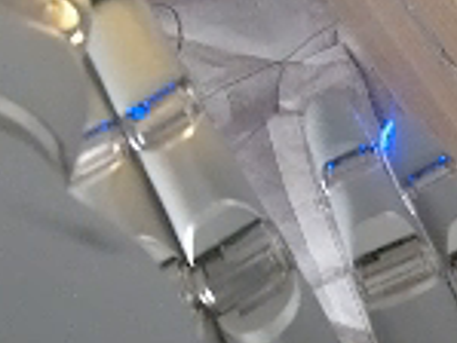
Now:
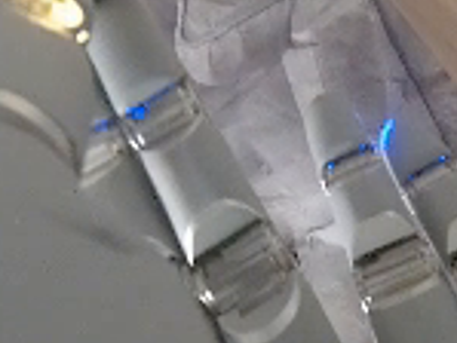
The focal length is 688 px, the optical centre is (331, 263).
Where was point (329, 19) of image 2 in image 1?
[317, 89]
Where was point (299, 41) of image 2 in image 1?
[285, 108]
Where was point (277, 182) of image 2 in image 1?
hidden
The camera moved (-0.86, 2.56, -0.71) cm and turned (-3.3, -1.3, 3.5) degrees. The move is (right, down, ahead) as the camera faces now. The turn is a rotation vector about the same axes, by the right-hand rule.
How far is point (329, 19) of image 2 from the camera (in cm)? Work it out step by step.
In image 1: (317, 89)
Lens distortion: small, but non-square pixels can throw off triangulation
Estimated depth ≈ 72.3 cm
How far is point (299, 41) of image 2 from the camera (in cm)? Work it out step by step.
In image 1: (285, 108)
Lens distortion: small, but non-square pixels can throw off triangulation
Estimated depth ≈ 72.8 cm
